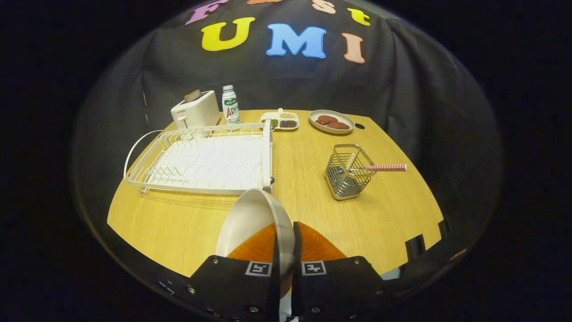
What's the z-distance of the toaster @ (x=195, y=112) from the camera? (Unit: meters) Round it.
0.36 m.
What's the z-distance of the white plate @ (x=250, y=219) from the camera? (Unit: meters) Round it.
0.21 m.
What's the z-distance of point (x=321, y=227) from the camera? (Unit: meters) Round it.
0.25 m.
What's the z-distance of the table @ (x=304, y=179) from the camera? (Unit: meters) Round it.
0.34 m.
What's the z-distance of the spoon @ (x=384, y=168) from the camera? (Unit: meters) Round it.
0.21 m.
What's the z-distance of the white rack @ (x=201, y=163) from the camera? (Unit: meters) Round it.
0.36 m.
